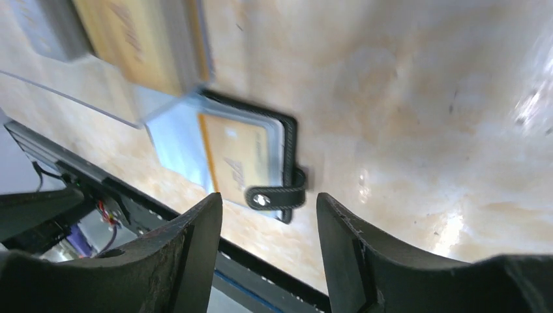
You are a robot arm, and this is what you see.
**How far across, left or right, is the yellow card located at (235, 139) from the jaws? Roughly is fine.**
Left: 25 mm

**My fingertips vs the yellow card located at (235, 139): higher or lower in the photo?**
Lower

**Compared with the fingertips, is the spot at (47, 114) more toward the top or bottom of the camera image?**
Top

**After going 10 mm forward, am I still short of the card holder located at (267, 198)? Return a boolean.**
True

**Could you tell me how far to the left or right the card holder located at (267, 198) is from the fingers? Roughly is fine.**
Left: 2 mm

